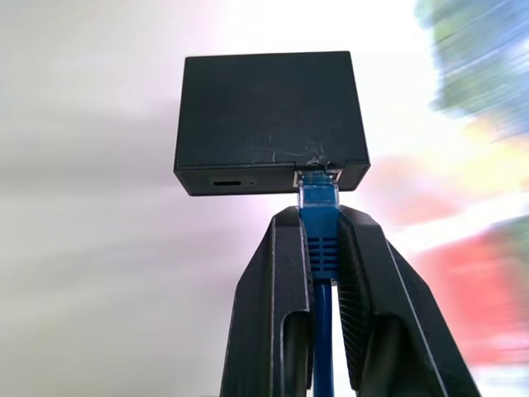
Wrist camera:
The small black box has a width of 5.6 centimetres.
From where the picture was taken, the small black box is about 9.9 centimetres away.
